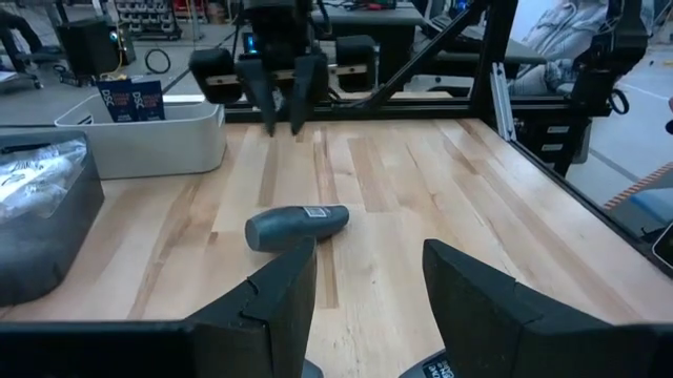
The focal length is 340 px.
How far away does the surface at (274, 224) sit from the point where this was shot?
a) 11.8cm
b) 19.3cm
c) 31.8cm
c
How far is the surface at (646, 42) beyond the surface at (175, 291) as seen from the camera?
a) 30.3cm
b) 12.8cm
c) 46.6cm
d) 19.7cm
a
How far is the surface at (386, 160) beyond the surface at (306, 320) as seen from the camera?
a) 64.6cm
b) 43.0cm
b
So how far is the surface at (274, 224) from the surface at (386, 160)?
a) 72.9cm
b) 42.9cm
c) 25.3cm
c
